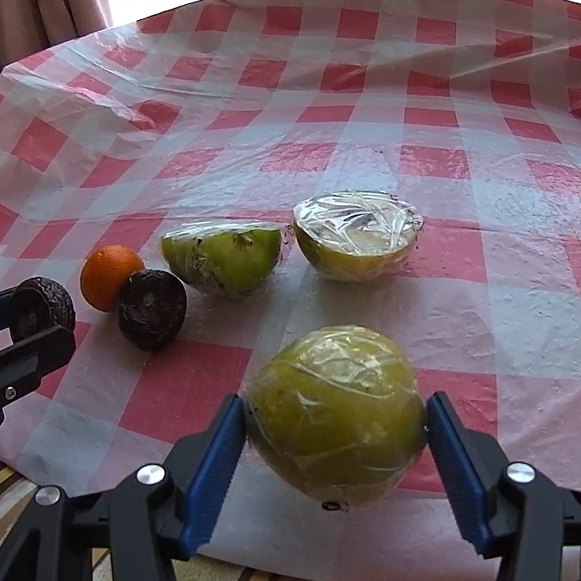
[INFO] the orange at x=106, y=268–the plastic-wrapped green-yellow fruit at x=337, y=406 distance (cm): 15.6
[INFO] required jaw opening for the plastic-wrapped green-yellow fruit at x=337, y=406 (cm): 5.3
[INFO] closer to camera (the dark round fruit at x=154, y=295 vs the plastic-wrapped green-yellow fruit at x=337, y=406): plastic-wrapped green-yellow fruit
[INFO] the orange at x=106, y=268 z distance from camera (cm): 17.7
